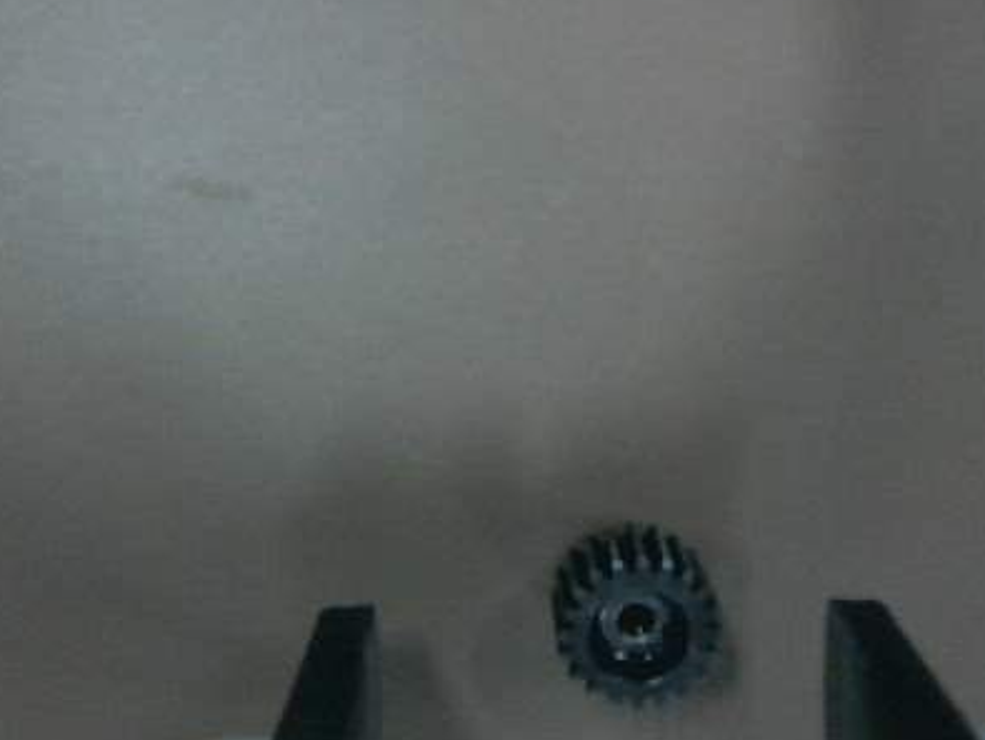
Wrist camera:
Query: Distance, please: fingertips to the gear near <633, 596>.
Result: 12 millimetres
